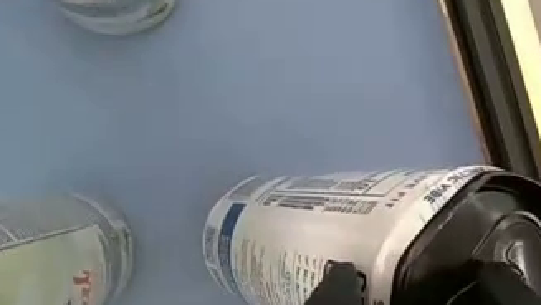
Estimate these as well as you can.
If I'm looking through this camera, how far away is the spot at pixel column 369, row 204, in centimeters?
around 11.0cm
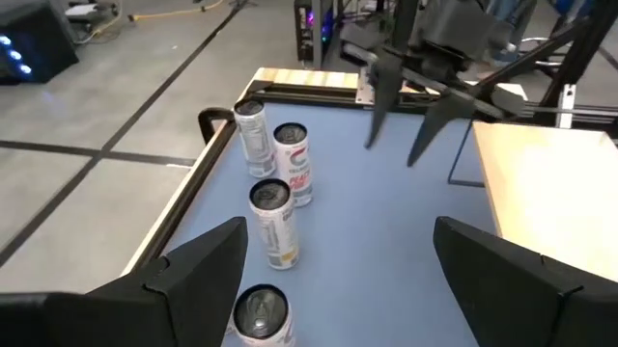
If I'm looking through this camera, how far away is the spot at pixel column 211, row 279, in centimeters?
around 7.8cm
